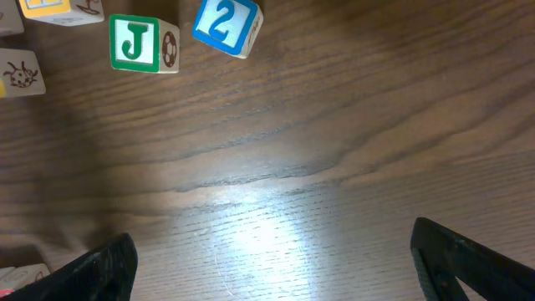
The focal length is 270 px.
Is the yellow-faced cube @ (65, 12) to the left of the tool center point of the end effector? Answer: yes
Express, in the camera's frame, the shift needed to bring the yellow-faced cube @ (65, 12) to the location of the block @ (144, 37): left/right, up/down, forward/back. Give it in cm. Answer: right: 4.6 cm / down: 1.5 cm / back: 0.1 cm
